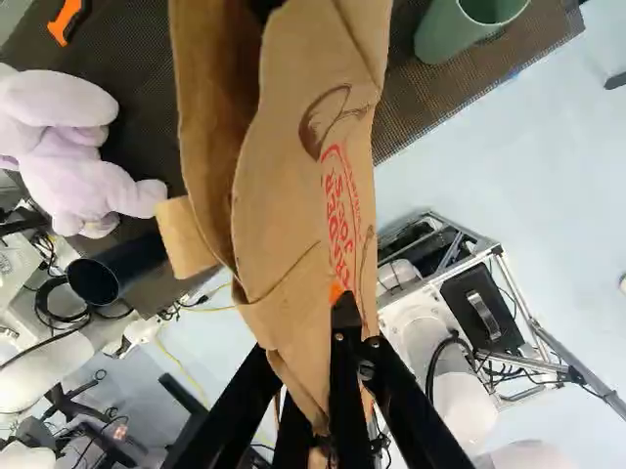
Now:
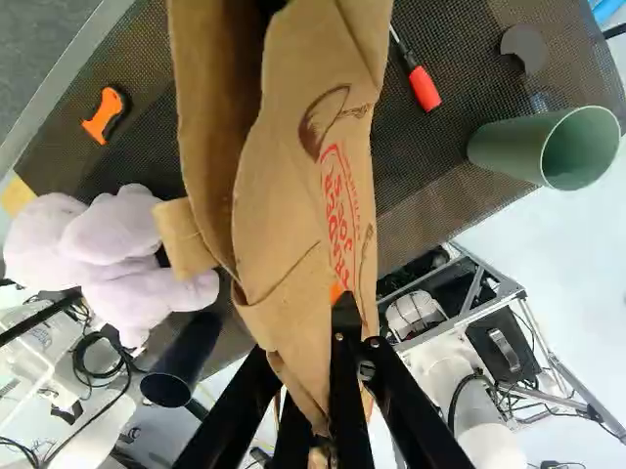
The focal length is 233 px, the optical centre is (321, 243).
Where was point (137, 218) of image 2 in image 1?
[75, 92]
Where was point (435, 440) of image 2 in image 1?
on the gripper
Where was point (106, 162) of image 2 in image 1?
[68, 64]
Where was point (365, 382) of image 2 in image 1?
on the gripper
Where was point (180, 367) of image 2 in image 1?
[107, 262]
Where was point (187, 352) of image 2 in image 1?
[121, 254]
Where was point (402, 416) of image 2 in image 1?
on the gripper
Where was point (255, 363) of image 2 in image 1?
on the gripper
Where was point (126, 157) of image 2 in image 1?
[86, 58]
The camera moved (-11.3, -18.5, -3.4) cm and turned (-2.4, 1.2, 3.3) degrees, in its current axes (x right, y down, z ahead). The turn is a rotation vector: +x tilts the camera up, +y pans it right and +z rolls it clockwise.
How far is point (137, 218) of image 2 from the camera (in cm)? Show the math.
Match in image 1: (75, 92)
Lens distortion: too large to triangulate
Depth by eye: about 35.8 cm
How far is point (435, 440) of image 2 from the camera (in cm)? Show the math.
Match in image 1: it moves with the camera, so can't triangulate
Depth by eye: about 8.1 cm
